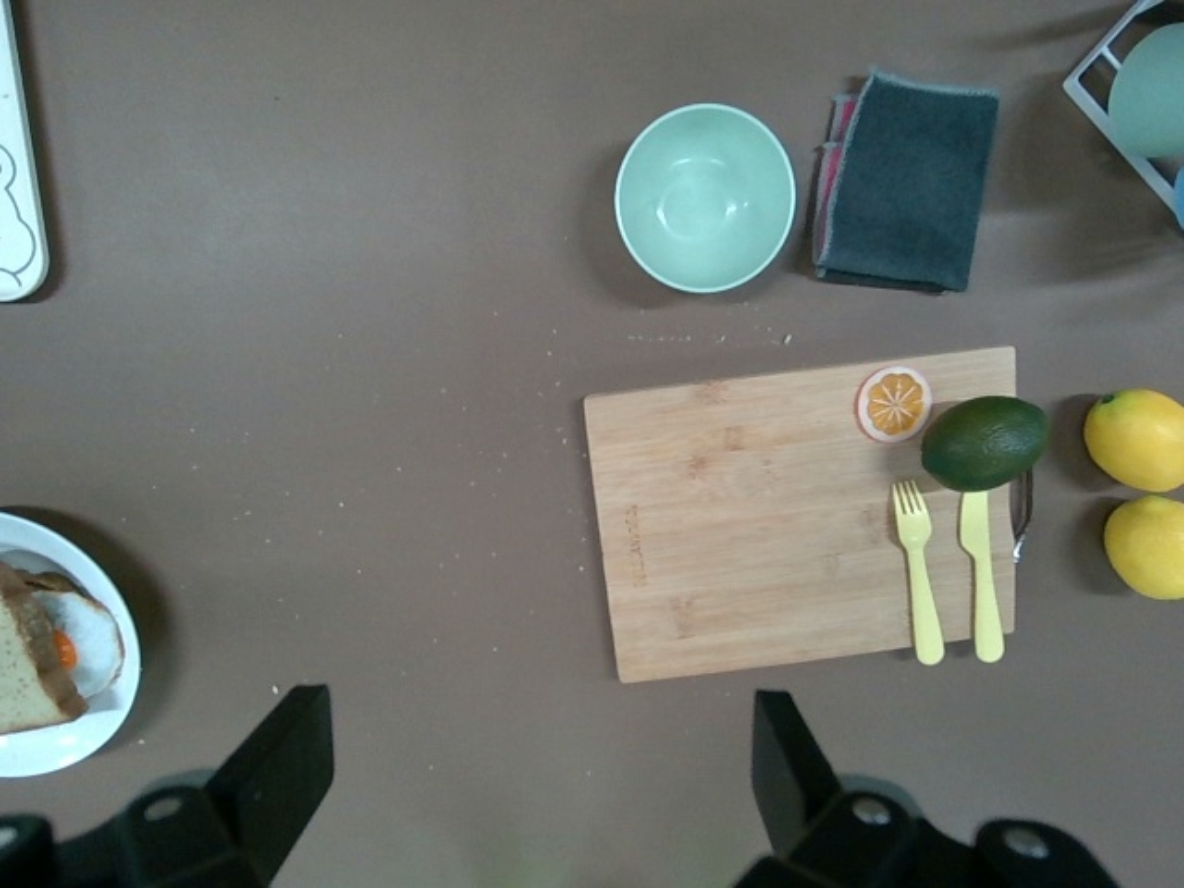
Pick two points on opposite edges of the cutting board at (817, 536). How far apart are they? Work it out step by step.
Actual size ≈ 23.6 cm
Endpoints: (797, 372), (832, 656)
Apparent size = sqrt((832 - 797)^2 + (656 - 372)^2) = 286 px
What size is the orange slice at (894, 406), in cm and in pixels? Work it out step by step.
Actual size ≈ 5.6 cm
Endpoints: (894, 367), (894, 441)
Apparent size = 441 - 367 = 74 px
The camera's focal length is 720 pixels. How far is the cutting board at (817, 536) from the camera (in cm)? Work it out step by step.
Depth = focal length * actual size / apparent size = 720 * 23.6 / 286 = 59.4 cm
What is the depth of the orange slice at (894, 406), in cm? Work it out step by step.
Depth = focal length * actual size / apparent size = 720 * 5.6 / 74 = 54.5 cm
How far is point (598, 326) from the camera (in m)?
0.54
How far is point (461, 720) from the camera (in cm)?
60.5
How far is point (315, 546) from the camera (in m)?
0.57
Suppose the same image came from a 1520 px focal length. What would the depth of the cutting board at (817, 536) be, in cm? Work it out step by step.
Depth = focal length * actual size / apparent size = 1520 * 23.6 / 286 = 125.4 cm
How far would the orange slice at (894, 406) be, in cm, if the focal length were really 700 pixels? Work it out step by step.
Depth = focal length * actual size / apparent size = 700 * 5.6 / 74 = 53.0 cm
